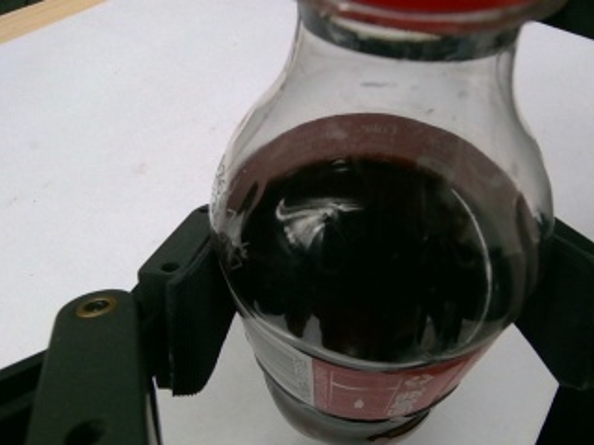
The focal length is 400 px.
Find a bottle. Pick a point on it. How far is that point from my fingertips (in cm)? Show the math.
Where the fingertips would meet: at (374, 245), depth ≈ 11.2 cm
Bottle: at (383, 217), depth ≈ 6.8 cm
Forward = object depth - fingertip depth = 6.8 - 11.2 = -4.4 cm
Right of the fingertips ≈ -0.3 cm
Down from the fingertips ≈ -0.7 cm
Straight-line distance = sqrt(forward^2 + right^2 + down^2) = sqrt((-4.4)^2 + (-0.3)^2 + (-0.7)^2) = 4.5 cm
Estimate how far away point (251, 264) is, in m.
0.076
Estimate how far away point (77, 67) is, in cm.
33.3
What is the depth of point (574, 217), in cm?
26.3
